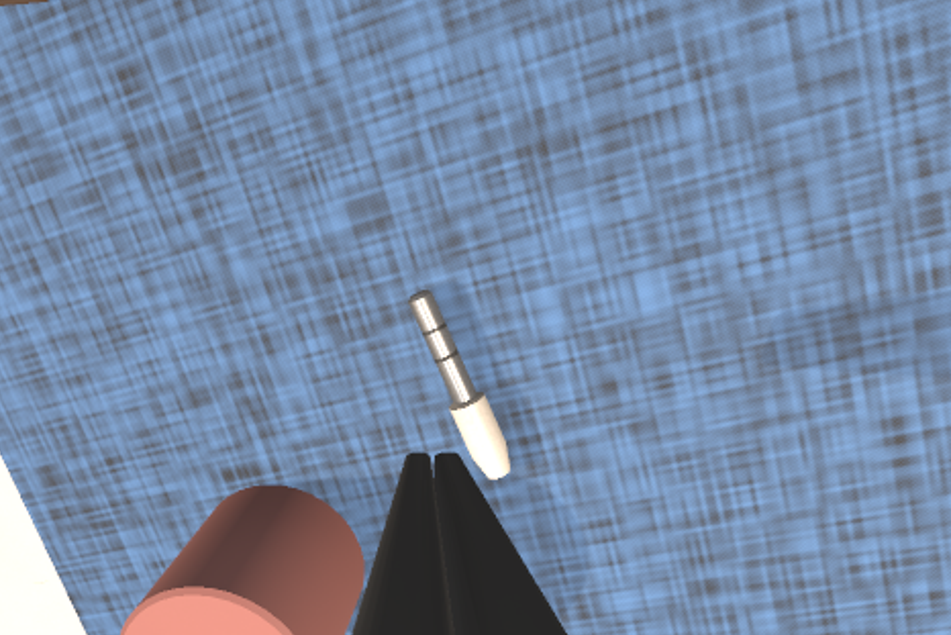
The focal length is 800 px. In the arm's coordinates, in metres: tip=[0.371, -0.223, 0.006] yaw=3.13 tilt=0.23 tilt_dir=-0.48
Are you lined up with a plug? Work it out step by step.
Plug: at (462, 391)
Spot straight below the gripper: (460, 383)
Offset right in the image ≈ 0.001 m
Offset up in the image ≈ -0.001 m
Image right, in the arm's axes = (cos(yaw), sin(yaw)) = (cos(3.13), sin(3.13)) = (-1.000, 0.012)
Image up, in the arm's axes = (-sin(yaw), cos(yaw)) = (-0.012, -1.000)
Move = offset right × image right + offset up × image up = 0.001 × (-1.000, 0.012) + (-0.001) × (-0.012, -1.000) = (-0.001, 0.001) m
New position = tip + move = (0.371, -0.223) + (-0.001, 0.001) = (0.370, -0.222) m
Length of the move = √((-0.001)² + 0.001²) = 0.001 m
Lined up (within 0.02 m)? 0.001 < 0.02, so yes
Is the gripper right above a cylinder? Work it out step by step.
Cylinder: at (245, 625)
Spot straight below the gripper: (460, 383)
Offset right in the image ≈ -0.041 m
Offset up in the image ≈ -0.043 m
Image right, in the arm's axes = (cos(yaw), sin(yaw)) = (cos(3.13), sin(3.13)) = (-1.000, 0.012)
Image up, in the arm's axes = (-sin(yaw), cos(yaw)) = (-0.012, -1.000)
Move = offset right × image right + offset up × image up = -0.041 × (-1.000, 0.012) + (-0.043) × (-0.012, -1.000) = (0.042, 0.043) m
New position = tip + move = (0.371, -0.223) + (0.042, 0.043) = (0.413, -0.180) m
Length of the move = √(0.042² + 0.043²) = 0.060 m
Lined up (within 0.02 m)? 0.060 ≥ 0.02, so no
